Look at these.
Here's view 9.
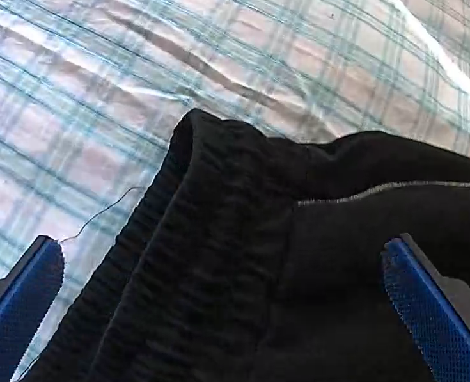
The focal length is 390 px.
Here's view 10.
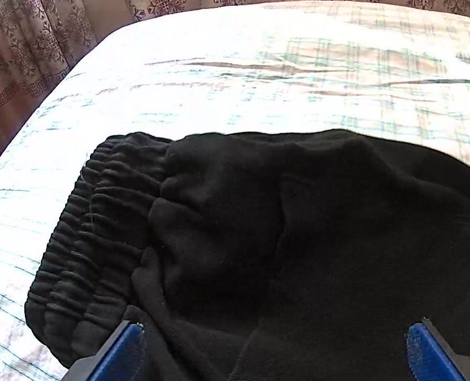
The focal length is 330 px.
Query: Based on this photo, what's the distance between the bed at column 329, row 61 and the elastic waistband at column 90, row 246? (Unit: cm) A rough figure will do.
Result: 29 centimetres
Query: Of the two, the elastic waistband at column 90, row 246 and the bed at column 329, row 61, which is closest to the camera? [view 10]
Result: the elastic waistband
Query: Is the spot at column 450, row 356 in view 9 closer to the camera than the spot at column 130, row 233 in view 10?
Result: yep
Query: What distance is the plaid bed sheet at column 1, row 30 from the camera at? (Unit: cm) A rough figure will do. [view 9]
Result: 16 centimetres
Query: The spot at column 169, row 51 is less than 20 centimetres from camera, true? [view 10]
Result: nope
